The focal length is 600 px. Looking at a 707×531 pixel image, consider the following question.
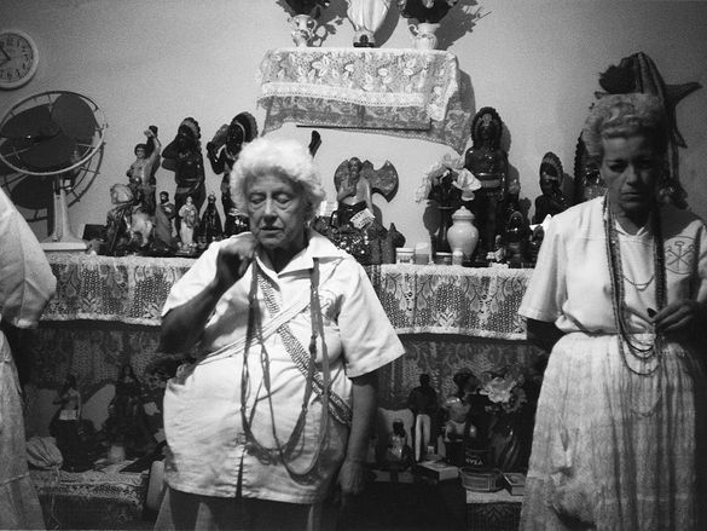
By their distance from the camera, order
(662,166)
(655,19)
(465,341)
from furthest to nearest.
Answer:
1. (465,341)
2. (655,19)
3. (662,166)

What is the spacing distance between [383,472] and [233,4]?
188 centimetres

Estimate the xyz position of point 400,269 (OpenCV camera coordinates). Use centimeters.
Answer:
(18, 1, 224)

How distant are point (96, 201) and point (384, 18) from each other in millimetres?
1429

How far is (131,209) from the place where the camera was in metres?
2.43

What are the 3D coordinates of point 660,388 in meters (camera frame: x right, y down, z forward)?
(0.66, 0.26, 1.28)

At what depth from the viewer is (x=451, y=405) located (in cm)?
233

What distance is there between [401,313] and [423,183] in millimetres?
571

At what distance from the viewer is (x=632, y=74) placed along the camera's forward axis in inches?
85.8

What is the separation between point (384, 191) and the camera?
8.36 ft

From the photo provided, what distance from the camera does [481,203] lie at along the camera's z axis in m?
2.46

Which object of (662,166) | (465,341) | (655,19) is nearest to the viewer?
(662,166)

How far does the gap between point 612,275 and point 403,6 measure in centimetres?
168

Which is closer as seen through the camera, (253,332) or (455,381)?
(253,332)

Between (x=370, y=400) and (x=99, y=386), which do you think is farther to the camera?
(x=99, y=386)

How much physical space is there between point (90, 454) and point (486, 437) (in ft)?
4.96

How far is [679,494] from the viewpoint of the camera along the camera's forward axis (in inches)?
50.3

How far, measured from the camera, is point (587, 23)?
222 centimetres

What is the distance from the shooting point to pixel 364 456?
139 centimetres

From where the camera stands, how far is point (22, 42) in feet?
6.74

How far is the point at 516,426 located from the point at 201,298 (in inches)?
55.0

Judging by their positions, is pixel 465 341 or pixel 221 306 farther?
pixel 465 341

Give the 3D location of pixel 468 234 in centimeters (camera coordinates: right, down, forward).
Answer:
(45, -12, 237)
